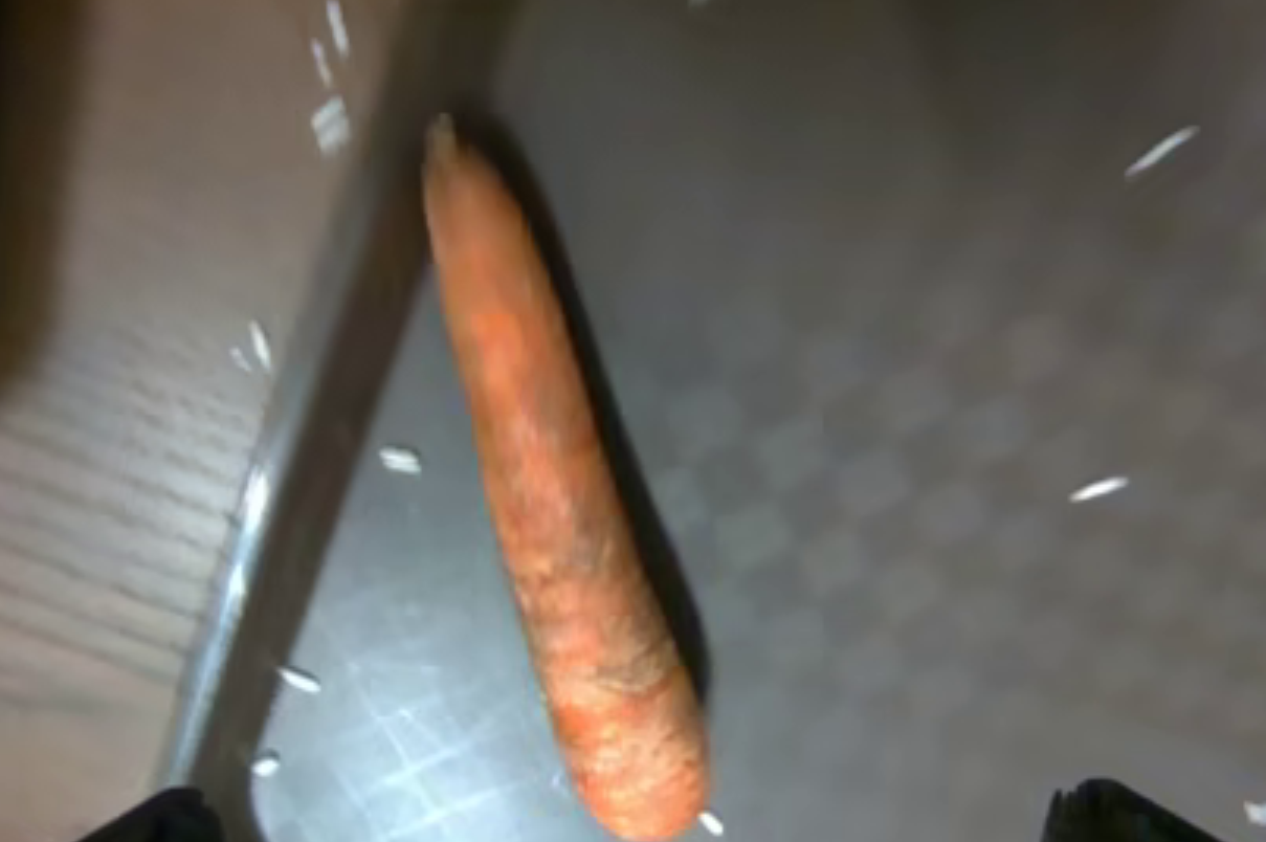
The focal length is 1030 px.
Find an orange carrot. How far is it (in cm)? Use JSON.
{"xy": [598, 633], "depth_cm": 17.4}
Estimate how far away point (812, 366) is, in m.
0.188
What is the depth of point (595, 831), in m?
0.215
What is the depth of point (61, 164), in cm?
16.5
